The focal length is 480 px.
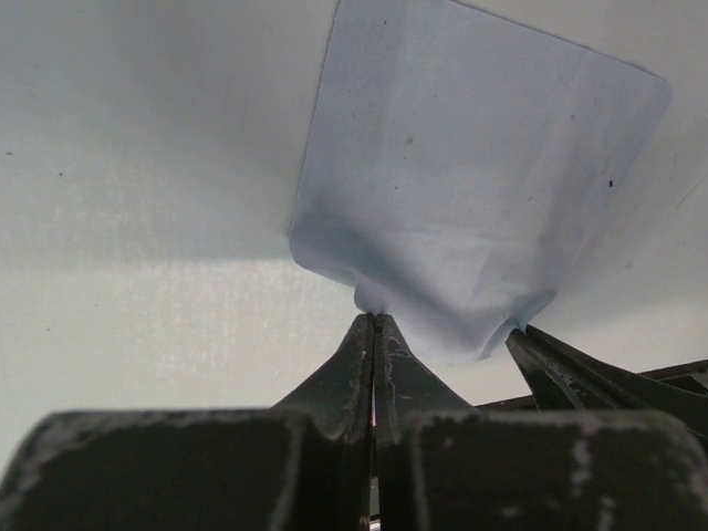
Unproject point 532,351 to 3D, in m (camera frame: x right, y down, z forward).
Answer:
(0.080, 0.038, 0.208)

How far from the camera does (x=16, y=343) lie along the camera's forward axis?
0.145 metres

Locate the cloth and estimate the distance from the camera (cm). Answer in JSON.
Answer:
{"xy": [472, 166], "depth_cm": 16.6}

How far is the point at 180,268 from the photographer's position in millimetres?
150

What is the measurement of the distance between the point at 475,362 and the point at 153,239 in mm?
155

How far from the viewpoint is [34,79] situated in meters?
0.111

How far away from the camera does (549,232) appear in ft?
0.648

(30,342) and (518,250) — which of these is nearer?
(30,342)

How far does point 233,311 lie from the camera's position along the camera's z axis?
0.543ft

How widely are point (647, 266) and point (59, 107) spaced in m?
0.257

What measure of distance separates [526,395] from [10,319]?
241 mm

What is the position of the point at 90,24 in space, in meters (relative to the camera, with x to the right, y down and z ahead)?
(-0.059, -0.054, 0.109)

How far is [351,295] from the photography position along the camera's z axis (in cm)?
17.9

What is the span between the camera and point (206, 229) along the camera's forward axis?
0.146 m

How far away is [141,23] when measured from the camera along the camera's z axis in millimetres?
112

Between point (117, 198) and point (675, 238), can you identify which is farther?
point (675, 238)

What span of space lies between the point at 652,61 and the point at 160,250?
0.182 meters

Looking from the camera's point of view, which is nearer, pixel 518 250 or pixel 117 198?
pixel 117 198
